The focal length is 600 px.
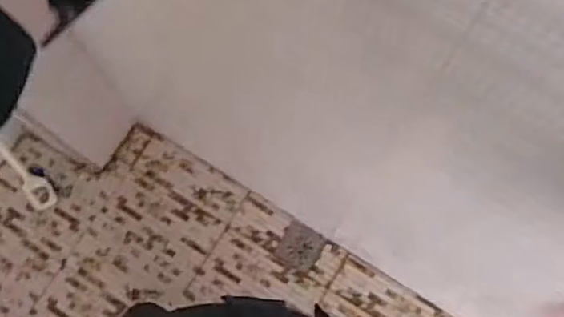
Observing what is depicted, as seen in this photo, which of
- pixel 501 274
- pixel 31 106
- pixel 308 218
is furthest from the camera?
pixel 308 218

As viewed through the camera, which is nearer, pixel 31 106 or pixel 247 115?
pixel 31 106

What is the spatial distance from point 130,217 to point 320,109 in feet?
1.789

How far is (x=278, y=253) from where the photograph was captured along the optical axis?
1.495 m

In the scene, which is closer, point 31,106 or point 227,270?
point 31,106

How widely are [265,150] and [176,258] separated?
34.6cm

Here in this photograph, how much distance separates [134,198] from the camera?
4.975 ft

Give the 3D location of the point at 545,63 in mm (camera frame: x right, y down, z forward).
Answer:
(172, -62, 392)

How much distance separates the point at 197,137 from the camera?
5.062 ft

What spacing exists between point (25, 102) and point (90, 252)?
48.1 cm

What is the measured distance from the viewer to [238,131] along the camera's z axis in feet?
4.967

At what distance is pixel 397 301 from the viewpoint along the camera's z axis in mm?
1468

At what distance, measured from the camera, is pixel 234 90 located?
4.881 ft

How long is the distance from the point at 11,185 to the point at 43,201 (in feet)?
0.283

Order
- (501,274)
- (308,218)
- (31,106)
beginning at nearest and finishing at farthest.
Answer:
(31,106) < (501,274) < (308,218)

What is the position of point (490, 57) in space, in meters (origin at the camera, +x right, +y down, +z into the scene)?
(0.145, -0.070, 0.418)

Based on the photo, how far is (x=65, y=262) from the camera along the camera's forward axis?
1471mm

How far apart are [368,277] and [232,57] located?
63.6 cm

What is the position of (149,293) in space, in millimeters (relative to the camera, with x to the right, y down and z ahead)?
(-323, 329, 1465)

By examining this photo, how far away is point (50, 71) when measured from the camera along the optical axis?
1.150 meters

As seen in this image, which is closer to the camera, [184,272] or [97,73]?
[97,73]

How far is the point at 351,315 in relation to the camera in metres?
1.469

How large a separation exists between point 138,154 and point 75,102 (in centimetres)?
35.5
